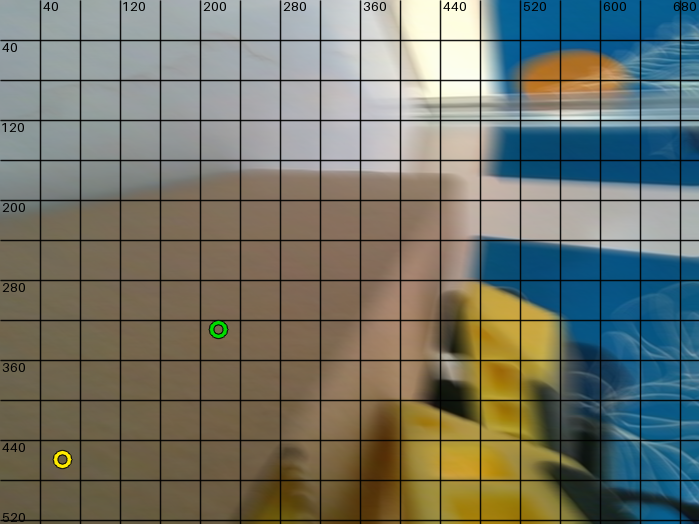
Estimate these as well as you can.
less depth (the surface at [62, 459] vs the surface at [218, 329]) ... surface at [62, 459]
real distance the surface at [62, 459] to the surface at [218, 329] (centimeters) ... 3.2
